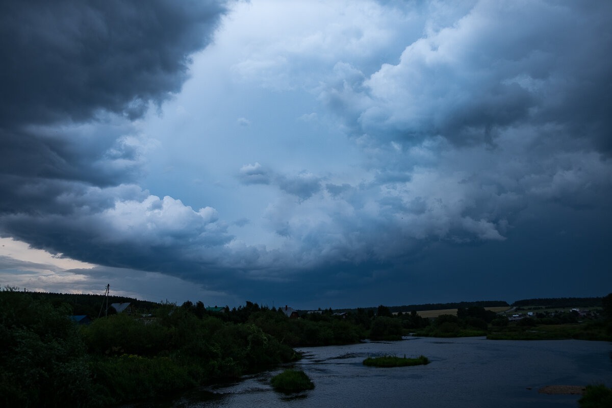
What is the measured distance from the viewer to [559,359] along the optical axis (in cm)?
5566

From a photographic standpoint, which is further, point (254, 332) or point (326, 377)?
point (254, 332)

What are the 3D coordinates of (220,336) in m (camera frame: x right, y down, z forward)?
(-10.94, 16.84, 50.59)

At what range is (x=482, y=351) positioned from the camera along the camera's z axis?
72.7 meters

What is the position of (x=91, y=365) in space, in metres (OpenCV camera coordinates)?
(-16.66, 12.54, 30.89)

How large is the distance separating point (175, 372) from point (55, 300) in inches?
501

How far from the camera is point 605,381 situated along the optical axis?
1464 inches

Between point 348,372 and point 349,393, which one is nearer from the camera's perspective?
point 349,393

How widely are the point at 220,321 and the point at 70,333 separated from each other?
30.2 meters

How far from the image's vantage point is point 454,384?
38.7 meters

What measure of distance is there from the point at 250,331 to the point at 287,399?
26.0 meters

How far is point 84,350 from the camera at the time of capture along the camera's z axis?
28219 mm

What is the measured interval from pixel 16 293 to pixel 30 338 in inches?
182

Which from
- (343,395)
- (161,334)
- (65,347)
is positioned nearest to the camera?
(65,347)

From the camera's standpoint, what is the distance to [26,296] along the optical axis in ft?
89.6

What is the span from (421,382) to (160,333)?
28.3 m

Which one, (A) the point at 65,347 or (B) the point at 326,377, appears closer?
(A) the point at 65,347

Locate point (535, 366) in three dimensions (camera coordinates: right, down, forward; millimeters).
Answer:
(28751, 20327, 49750)

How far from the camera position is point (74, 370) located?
24844 mm

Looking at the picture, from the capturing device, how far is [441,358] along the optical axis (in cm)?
6247

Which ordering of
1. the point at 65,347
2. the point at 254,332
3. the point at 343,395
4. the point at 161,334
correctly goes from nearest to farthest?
the point at 65,347 → the point at 343,395 → the point at 161,334 → the point at 254,332

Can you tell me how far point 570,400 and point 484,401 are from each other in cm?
635

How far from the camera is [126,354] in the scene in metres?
37.7
